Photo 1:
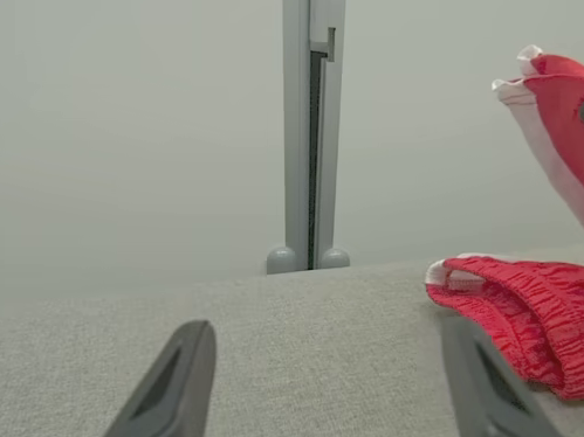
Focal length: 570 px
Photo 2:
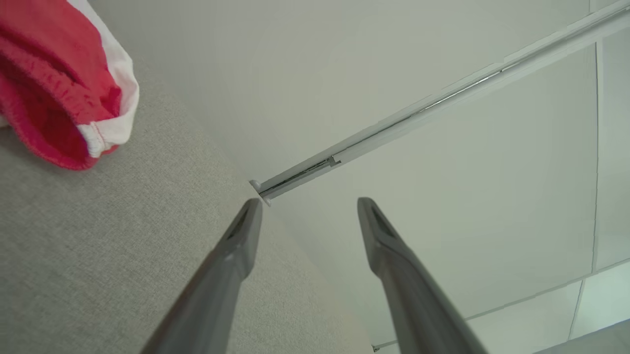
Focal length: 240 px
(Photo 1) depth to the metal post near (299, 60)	675 millimeters.
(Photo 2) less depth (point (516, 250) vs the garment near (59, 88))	The garment near (59, 88).
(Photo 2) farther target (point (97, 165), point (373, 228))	Point (97, 165).
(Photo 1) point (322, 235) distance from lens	756 millimeters.
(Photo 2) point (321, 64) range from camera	621 millimeters.
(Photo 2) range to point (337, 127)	709 millimeters.
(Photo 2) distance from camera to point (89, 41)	155 millimeters.
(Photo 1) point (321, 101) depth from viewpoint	693 millimeters.
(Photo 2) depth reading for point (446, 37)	599 millimeters.
